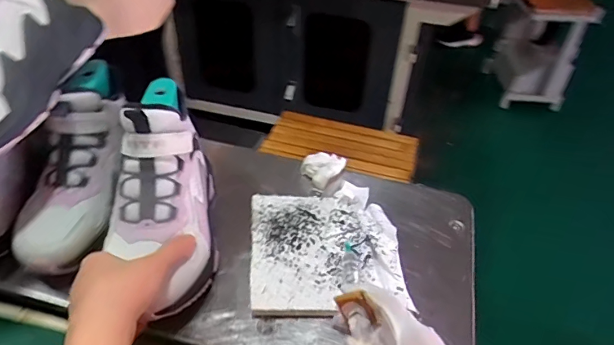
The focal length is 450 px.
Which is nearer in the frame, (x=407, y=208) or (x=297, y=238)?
(x=297, y=238)

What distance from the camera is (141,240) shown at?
419mm

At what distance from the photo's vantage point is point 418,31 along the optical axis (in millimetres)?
1566

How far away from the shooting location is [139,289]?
1.134 ft

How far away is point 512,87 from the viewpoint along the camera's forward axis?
220.9 centimetres

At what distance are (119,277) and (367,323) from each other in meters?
0.21

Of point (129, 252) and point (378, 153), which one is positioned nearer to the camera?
point (129, 252)

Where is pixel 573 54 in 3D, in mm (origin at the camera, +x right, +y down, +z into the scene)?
(1235, -547, 2064)

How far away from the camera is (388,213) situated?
1.790 ft

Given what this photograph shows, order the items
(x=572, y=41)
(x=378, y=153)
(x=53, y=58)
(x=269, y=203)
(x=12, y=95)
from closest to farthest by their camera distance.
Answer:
(x=12, y=95) < (x=53, y=58) < (x=269, y=203) < (x=378, y=153) < (x=572, y=41)

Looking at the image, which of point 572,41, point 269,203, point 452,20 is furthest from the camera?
point 572,41

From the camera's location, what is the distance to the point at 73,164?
1.551 feet

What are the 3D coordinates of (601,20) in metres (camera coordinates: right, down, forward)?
(1.360, -0.705, 2.060)

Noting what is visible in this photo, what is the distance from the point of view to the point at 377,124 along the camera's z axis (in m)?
1.77

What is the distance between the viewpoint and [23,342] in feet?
1.49

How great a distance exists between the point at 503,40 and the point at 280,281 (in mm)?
2293

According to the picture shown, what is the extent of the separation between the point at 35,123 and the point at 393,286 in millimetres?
383

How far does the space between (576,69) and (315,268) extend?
2181 mm

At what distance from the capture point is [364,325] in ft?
1.29

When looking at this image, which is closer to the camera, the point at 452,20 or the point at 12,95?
the point at 12,95

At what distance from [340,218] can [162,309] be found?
0.22m

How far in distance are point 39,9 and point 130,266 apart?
287 mm

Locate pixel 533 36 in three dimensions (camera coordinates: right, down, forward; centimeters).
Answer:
(115.3, -69.5, 227.4)
